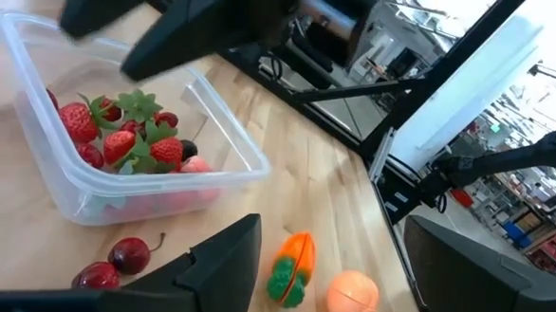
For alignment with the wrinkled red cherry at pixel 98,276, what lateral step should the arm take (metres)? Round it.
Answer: left by 0.13
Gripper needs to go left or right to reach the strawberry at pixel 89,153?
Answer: left
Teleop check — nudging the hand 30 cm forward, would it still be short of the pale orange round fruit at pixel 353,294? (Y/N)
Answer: N
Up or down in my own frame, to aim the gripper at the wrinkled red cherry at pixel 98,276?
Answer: down
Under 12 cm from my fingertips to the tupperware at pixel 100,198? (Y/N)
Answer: N
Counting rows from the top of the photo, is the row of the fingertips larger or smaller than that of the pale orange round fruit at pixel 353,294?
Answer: smaller
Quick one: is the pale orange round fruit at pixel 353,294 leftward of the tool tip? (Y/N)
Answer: N
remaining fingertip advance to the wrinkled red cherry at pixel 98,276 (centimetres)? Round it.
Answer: 5
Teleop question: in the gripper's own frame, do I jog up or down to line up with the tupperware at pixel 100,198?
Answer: down
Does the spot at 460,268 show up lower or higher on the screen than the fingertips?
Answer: lower
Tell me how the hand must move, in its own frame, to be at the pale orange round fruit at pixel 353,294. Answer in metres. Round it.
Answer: right by 0.04; down by 0.16; forward by 0.14
